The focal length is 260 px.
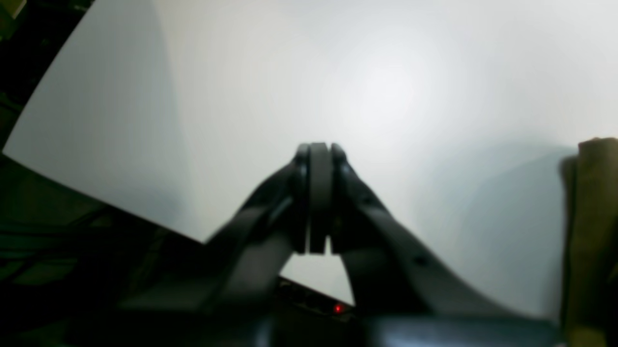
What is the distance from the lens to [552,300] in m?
0.158

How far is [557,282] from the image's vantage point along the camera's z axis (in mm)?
161

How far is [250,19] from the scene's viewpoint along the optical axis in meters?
0.216

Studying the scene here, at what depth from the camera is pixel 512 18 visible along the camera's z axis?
0.209 m

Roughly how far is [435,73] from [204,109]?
17.7 cm

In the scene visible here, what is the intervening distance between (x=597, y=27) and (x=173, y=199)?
1.158 ft

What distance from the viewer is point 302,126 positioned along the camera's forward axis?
0.191m

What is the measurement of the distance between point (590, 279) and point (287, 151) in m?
0.203

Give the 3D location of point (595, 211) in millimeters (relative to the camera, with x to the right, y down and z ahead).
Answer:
(173, 22, 158)

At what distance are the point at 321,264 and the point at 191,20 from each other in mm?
220

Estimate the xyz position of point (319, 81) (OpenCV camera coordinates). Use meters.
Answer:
(0.004, -0.072, 0.199)

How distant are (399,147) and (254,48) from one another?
5.39 inches

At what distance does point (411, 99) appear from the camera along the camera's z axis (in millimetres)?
193

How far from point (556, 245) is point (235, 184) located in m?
0.214

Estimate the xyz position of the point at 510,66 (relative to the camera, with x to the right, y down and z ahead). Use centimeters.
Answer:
(14.9, -8.4, 19.8)

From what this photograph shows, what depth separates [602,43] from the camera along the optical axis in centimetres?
20.1

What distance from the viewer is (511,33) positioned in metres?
0.205

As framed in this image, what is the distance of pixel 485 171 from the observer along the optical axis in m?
0.179
